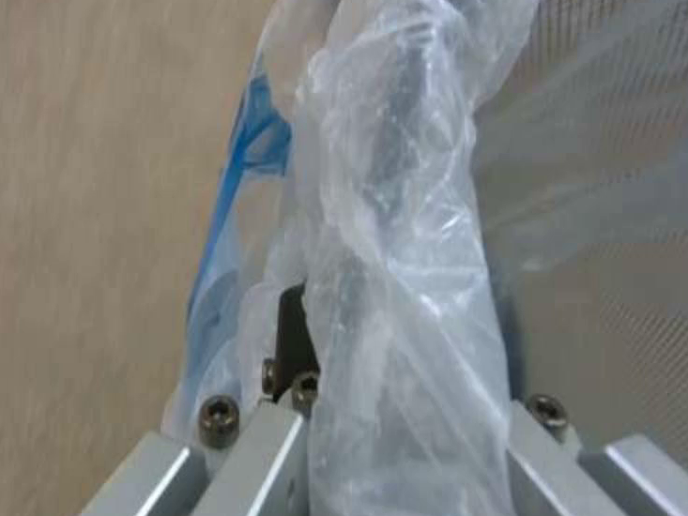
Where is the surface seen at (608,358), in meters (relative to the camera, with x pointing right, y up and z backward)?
(0.134, -0.039, -0.240)

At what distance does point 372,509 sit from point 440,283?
0.038 meters

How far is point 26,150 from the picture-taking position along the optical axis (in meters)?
0.434

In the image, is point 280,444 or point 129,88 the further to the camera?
point 129,88

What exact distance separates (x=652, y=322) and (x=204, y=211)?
15.20 inches

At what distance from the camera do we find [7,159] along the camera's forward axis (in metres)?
0.426

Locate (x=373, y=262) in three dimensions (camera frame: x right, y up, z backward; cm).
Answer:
(0.6, -0.1, -10.3)

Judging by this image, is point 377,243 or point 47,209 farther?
point 47,209

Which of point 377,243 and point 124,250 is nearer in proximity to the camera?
point 377,243

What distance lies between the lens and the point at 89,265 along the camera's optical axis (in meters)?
0.425

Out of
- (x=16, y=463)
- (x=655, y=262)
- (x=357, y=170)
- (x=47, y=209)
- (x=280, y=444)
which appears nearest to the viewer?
(x=280, y=444)

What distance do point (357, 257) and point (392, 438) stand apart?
0.031 m

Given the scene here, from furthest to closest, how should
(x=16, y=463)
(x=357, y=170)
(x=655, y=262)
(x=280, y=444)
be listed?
(x=16, y=463), (x=655, y=262), (x=357, y=170), (x=280, y=444)

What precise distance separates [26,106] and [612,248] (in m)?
0.517

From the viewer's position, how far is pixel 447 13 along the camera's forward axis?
11.6 cm

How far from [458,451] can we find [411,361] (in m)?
0.016

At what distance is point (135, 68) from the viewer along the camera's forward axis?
1.598 ft

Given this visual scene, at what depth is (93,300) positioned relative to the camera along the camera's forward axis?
1.373 feet

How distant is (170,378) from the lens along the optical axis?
0.419m

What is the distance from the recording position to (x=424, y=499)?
90 millimetres

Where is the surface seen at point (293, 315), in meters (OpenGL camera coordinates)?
(-0.014, -0.012, -0.127)

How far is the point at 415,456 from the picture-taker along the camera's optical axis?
0.092 metres

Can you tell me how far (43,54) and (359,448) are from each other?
527mm
